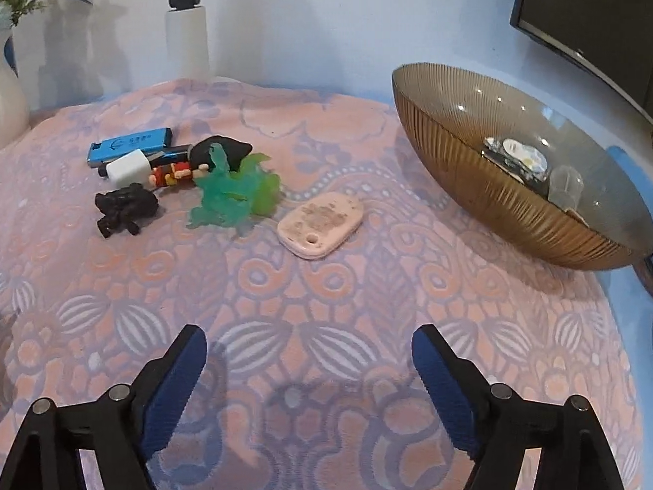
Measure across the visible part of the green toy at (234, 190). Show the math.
Physical span ≈ 5.3 cm
Opposite edges: (196, 184), (279, 198)
Span in pixels = √((279 − 196)² + (198 − 184)²) = 84 px
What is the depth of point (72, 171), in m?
0.210
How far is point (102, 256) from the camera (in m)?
0.155
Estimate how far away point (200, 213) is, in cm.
17.9
